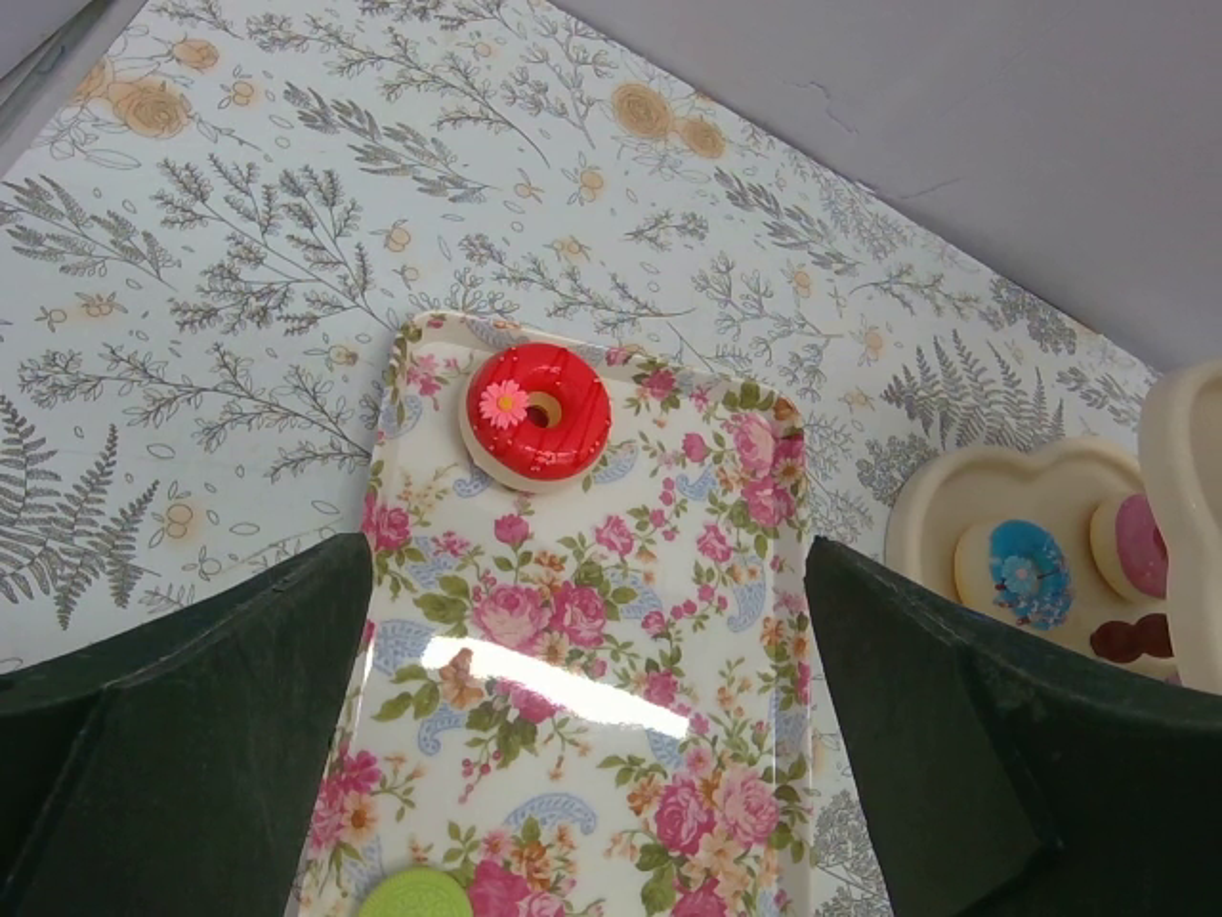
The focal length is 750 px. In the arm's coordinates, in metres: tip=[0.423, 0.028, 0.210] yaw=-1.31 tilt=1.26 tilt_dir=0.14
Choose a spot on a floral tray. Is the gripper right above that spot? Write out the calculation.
Floral tray: at (575, 725)
Where the gripper would land: (425, 653)
Gap right in the image ≈ 0.066 m
Gap up in the image ≈ -0.027 m
Image right, in the arm's axes = (cos(yaw), sin(yaw)) = (cos(-1.31), sin(-1.31)) = (0.258, -0.966)
Image up, in the arm's axes = (-sin(yaw), cos(yaw)) = (0.966, 0.258)
Move = gap right * image right + gap up * image up = 0.066 * (0.258, -0.966) + (-0.027) * (0.966, 0.258) = (-0.009, -0.071) m
Target = tip + move = (0.423, 0.028) + (-0.009, -0.071) = (0.414, -0.043) m
Length of the move = sqrt((-0.009)^2 + (-0.071)^2) = 0.072 m
Lined up (within 0.02 m)? 0.072 >= 0.02, so no
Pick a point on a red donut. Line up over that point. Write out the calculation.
Red donut: at (537, 411)
Where the gripper would land: (425, 653)
Gap right in the image ≈ 0.035 m
Gap up in the image ≈ 0.103 m
Image right, in the arm's axes = (cos(yaw), sin(yaw)) = (cos(-1.31), sin(-1.31)) = (0.258, -0.966)
Image up, in the arm's axes = (-sin(yaw), cos(yaw)) = (0.966, 0.258)
Move = gap right * image right + gap up * image up = 0.035 * (0.258, -0.966) + 0.103 * (0.966, 0.258) = (0.109, -0.007) m
Target = tip + move = (0.423, 0.028) + (0.109, -0.007) = (0.532, 0.021) m
Length of the move = sqrt(0.109^2 + (-0.007)^2) = 0.109 m
Lined up before moving (within 0.02 m)? 0.109 >= 0.02, so no
